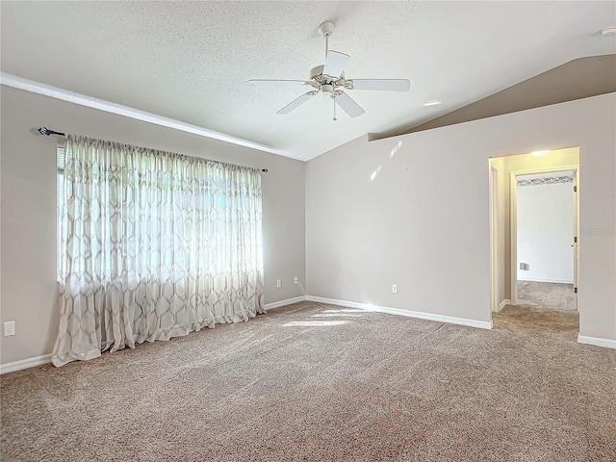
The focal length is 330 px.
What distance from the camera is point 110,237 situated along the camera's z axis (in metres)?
3.46

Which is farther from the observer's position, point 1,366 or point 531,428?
point 1,366

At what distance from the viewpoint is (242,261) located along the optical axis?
4766mm

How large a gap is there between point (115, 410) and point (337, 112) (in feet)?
12.8

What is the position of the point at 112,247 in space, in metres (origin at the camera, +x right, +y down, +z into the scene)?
(-2.09, 0.18, 3.48)

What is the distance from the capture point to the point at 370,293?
5.22m

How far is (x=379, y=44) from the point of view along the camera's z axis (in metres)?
3.11

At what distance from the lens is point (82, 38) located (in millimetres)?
2482

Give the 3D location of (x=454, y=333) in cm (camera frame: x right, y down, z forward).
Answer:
(179, 125, 397)

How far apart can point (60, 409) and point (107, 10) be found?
2.82m

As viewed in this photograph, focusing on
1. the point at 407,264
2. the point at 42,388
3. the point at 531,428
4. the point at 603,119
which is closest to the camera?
the point at 531,428

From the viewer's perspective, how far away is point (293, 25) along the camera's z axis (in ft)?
8.72

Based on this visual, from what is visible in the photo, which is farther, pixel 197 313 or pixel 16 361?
pixel 197 313

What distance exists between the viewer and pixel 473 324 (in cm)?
424

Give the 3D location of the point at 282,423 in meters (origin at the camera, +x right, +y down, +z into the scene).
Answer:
(-0.17, 1.26, 2.13)

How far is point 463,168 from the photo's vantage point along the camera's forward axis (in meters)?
4.37

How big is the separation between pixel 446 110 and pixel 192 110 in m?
3.55

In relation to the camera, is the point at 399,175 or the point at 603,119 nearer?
the point at 603,119

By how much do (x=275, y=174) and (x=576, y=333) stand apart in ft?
15.2

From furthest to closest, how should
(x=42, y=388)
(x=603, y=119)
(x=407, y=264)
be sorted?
(x=407, y=264), (x=603, y=119), (x=42, y=388)

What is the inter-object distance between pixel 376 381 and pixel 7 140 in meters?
3.87

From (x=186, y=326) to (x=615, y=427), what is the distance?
3.97 metres

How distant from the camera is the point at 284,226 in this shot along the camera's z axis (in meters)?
5.57
